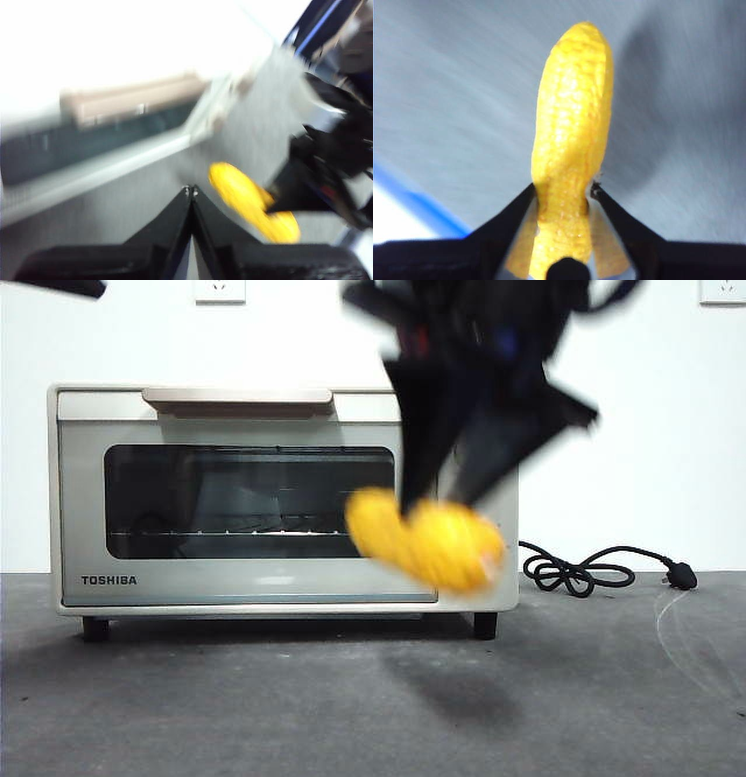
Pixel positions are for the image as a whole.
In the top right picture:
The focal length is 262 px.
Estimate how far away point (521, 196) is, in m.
0.111
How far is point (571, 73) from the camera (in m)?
0.104
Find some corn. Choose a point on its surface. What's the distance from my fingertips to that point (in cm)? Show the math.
Where the fingertips would meet: pixel (564, 189), depth: about 13.4 cm
Corn: pixel (571, 117), depth: about 10.6 cm
Forward = object depth - fingertip depth = 10.6 - 13.4 = -2.8 cm
Right of the fingertips: about 0.3 cm
Down from the fingertips: about -3.5 cm
Straight-line distance = sqrt(forward^2 + right^2 + down^2) = sqrt((-2.8)^2 + 0.3^2 + (-3.5)^2) = 4.5 cm
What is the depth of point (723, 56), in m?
0.183
